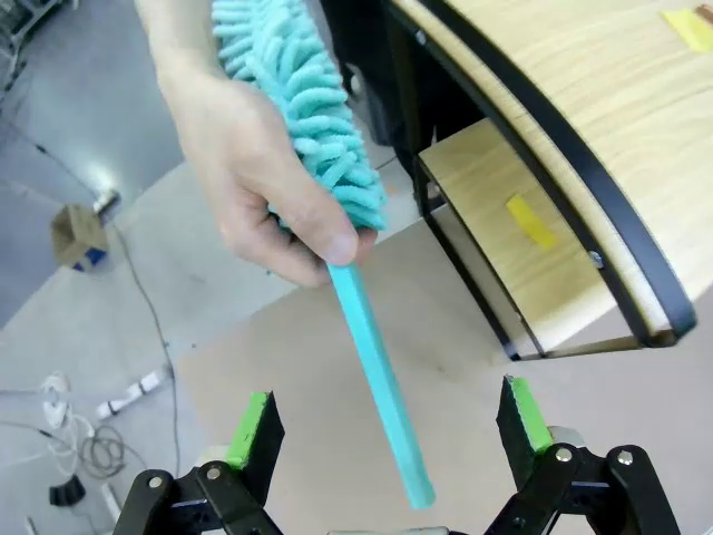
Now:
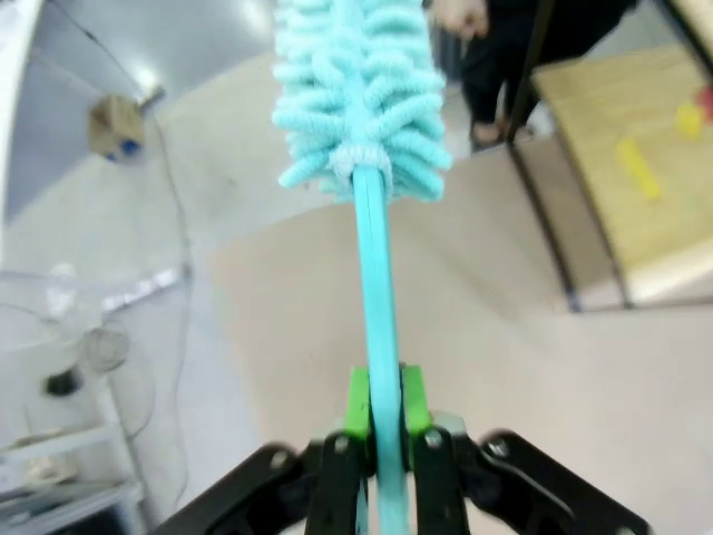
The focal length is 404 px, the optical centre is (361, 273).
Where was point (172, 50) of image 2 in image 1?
[120, 155]
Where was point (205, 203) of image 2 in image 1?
[174, 302]
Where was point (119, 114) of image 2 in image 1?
[79, 222]
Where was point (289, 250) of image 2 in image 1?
[243, 350]
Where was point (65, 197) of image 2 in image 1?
[41, 311]
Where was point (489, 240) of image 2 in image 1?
[420, 310]
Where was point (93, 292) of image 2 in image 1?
[82, 401]
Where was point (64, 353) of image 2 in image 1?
[61, 464]
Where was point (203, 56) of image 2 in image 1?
[150, 157]
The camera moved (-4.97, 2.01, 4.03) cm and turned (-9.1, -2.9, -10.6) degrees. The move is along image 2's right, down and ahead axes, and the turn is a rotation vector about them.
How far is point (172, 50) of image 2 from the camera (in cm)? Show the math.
In image 1: (120, 155)
Lens distortion: too large to triangulate
Depth by eye ≈ 160.8 cm
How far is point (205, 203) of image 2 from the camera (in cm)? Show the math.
In image 1: (174, 302)
Lens distortion: too large to triangulate
Depth by eye ≈ 150.2 cm
